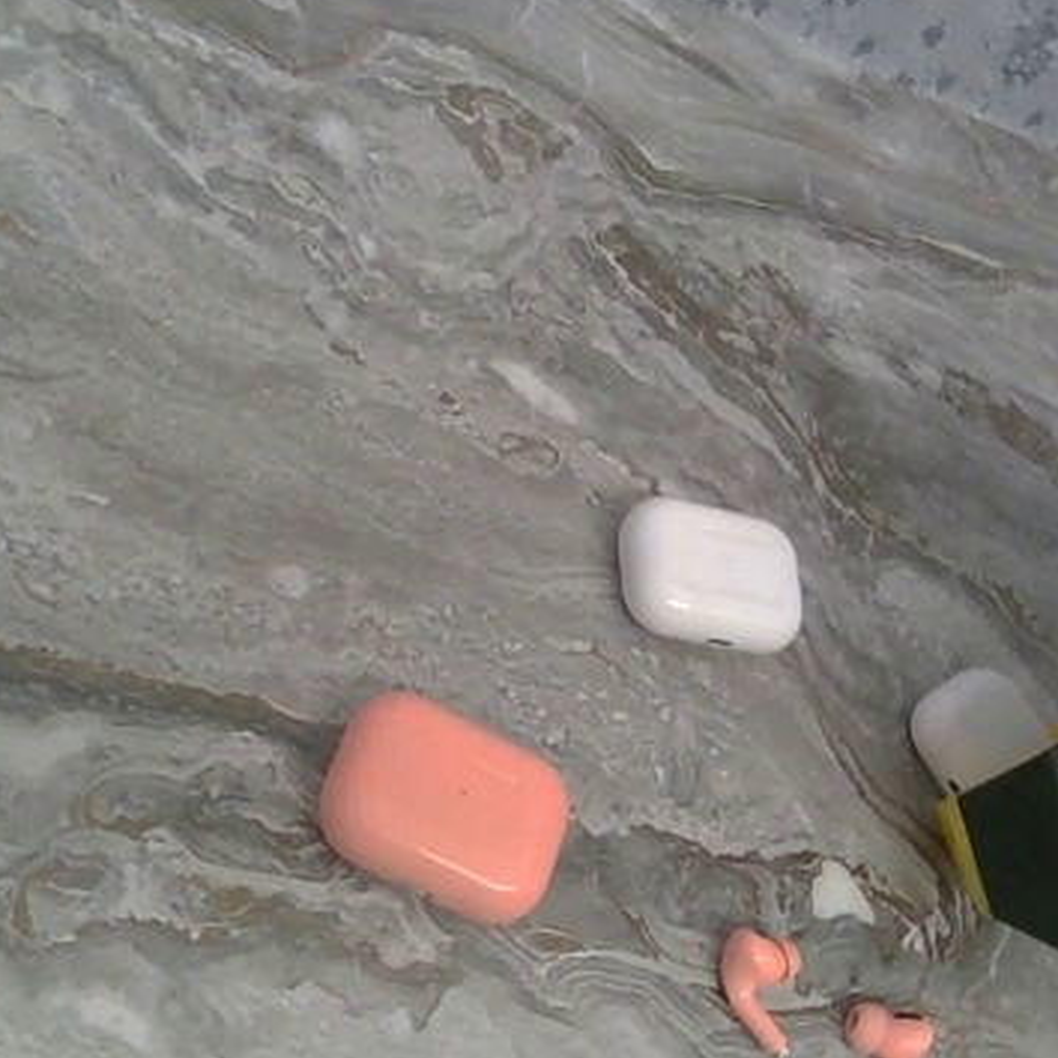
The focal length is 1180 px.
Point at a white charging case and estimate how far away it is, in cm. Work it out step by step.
Position in the image: (709, 575)
Endpoints: (699, 641), (721, 508)
Size in the image = √((721 − 699)² + (641 − 508)²) = 135 px
Physical size ≈ 4.2 cm
Distance = focal length × physical size ÷ size in the image = 1180 × 4.2 ÷ 135 = 36.7 cm
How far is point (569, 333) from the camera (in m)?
0.40
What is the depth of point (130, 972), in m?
0.25
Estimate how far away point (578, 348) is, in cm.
39.5
